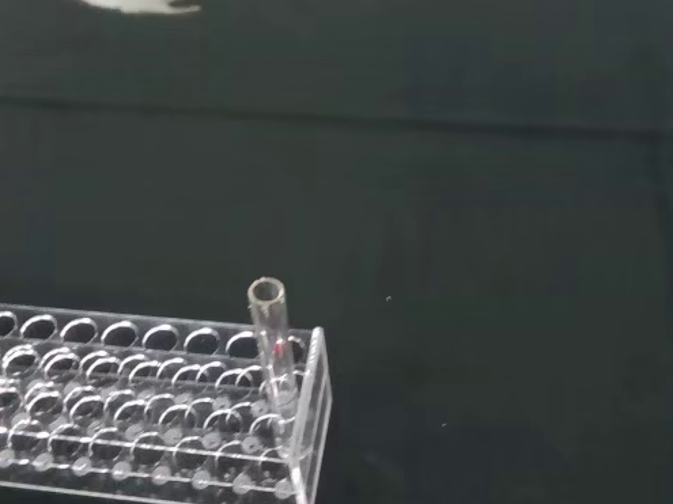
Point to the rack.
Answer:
(86, 404)

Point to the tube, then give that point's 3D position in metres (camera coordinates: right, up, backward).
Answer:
[272,343], at (-0.030, -0.042, -0.383)

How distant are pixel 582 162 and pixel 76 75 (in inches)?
17.08

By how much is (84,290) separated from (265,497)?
0.205 m

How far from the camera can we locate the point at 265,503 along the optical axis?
45.6 cm

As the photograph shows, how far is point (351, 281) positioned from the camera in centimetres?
56.1

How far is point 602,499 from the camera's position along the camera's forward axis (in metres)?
0.450

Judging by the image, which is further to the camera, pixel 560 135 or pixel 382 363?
pixel 560 135

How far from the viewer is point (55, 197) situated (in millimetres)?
632

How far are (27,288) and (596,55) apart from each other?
494 millimetres

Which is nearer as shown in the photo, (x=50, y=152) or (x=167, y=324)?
(x=167, y=324)

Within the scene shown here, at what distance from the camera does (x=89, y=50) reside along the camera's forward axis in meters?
0.759

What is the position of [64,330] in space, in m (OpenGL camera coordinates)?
(-0.152, -0.044, -0.464)

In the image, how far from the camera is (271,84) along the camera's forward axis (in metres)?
0.712

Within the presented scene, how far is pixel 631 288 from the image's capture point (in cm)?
54.5

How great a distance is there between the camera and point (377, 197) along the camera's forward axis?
61.4 cm

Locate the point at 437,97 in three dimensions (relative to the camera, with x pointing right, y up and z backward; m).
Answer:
(0.083, 0.128, -0.690)

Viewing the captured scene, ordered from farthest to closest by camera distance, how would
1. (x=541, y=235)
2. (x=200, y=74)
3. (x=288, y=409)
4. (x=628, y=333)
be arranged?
(x=200, y=74), (x=541, y=235), (x=628, y=333), (x=288, y=409)

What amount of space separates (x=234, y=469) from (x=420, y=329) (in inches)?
5.85
